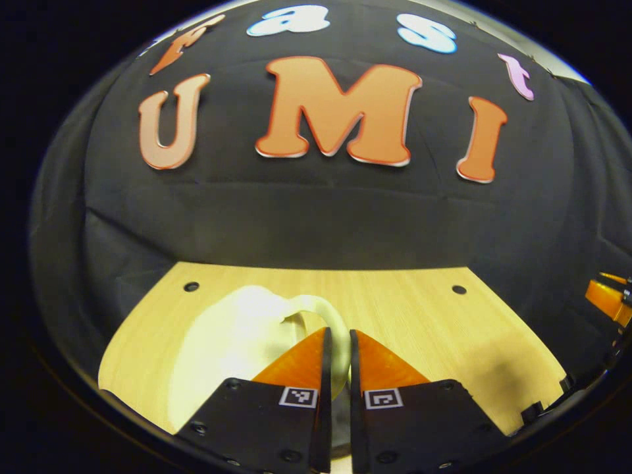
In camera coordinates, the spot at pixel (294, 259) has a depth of 64.5 cm.
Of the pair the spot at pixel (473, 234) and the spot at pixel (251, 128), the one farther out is the spot at pixel (473, 234).
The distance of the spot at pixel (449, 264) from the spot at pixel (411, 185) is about 36.7 cm.
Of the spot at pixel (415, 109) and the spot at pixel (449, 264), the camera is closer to the spot at pixel (415, 109).
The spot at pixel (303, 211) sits 56.7 cm from the camera.
